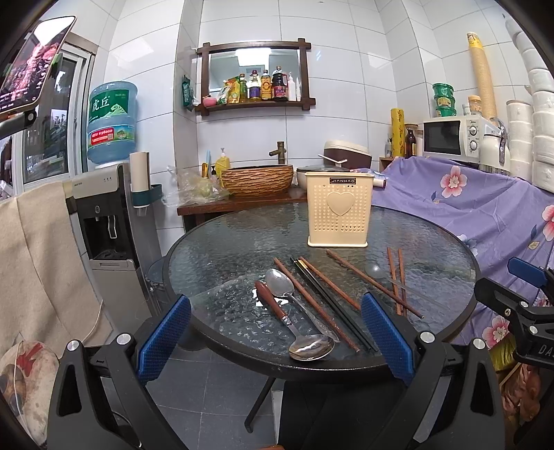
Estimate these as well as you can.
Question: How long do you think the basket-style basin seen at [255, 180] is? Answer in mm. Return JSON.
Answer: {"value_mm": 349}

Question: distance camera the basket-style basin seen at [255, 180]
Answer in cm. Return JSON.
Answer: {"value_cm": 96.6}

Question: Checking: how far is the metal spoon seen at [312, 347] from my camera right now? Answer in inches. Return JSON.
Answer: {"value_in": 7.4}

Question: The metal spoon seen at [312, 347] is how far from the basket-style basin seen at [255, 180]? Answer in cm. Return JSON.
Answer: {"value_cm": 86.8}

